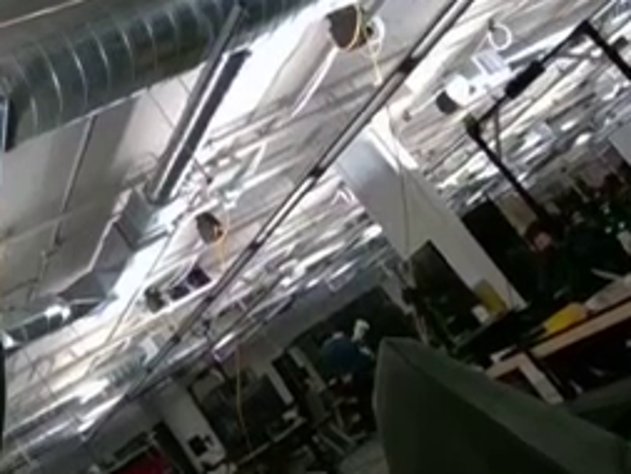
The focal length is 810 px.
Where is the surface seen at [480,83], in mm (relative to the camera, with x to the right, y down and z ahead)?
(965, -944, 5340)

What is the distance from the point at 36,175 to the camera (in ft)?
13.651

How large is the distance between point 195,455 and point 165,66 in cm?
323.4

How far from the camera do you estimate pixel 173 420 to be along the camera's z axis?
5682 mm

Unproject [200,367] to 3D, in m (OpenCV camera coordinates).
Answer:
(-0.829, 0.937, 5.788)

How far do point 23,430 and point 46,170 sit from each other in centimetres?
214.1

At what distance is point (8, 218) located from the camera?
4.341m

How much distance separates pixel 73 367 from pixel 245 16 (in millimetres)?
3092

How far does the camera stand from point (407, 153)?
206.86 inches

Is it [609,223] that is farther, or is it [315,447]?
[315,447]

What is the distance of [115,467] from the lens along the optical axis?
553.0cm

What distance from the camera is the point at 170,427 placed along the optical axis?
567.2cm

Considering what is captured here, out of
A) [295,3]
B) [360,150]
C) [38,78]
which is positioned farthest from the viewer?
[360,150]

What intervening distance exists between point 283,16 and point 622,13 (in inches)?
110.61

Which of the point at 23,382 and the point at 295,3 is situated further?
the point at 23,382

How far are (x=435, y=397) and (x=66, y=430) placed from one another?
5.794 metres

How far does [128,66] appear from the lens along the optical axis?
10.428ft

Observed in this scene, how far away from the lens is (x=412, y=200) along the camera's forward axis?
4992 millimetres

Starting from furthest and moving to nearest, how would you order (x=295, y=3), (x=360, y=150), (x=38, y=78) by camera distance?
(x=360, y=150)
(x=295, y=3)
(x=38, y=78)

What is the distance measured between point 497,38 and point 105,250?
9.224 ft

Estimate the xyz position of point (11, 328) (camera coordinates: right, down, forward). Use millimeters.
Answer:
(-2021, 613, 5141)

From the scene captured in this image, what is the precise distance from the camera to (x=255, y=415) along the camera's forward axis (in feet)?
18.825
